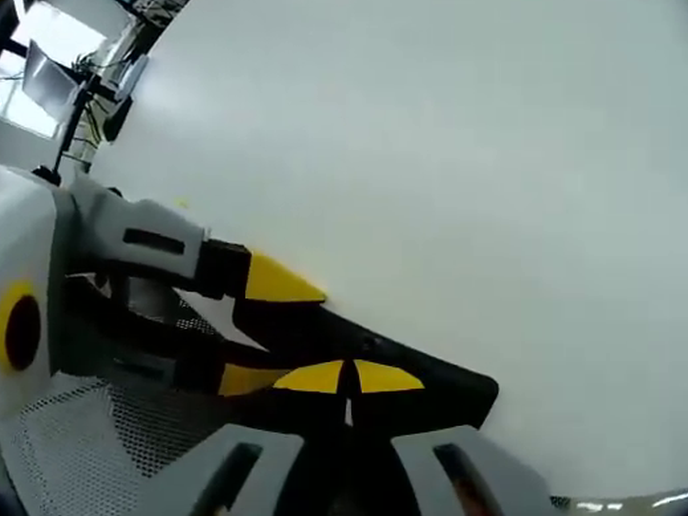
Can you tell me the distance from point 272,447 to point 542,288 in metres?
0.130

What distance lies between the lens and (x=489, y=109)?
12.7cm

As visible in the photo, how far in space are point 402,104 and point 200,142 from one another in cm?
18.9

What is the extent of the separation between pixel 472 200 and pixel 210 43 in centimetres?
38.9

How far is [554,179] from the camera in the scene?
0.111 m

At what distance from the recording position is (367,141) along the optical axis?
155mm

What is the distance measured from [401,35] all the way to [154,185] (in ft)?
0.946

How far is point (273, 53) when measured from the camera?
0.203 m

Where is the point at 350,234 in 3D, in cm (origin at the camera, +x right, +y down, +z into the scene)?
(0.4, -1.3, 15.3)

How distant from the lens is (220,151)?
208mm

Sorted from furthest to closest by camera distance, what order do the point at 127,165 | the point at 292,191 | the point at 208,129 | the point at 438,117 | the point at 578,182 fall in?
the point at 127,165 → the point at 208,129 → the point at 292,191 → the point at 438,117 → the point at 578,182

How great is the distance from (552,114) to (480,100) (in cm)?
4.5

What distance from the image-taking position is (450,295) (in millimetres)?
130

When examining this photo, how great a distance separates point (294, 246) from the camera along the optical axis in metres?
0.167

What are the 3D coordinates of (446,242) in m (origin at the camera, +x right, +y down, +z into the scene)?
(0.051, -0.007, 0.133)

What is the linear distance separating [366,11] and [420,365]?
0.859ft

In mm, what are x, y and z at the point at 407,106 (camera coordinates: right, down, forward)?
(38, -90, 147)

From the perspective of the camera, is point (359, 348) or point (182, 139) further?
point (182, 139)

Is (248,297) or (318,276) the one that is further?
(318,276)

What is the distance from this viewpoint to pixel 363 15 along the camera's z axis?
0.169m

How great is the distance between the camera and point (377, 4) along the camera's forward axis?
165 mm

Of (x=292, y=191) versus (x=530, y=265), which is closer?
(x=530, y=265)

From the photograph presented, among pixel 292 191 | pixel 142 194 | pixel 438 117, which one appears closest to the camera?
pixel 438 117
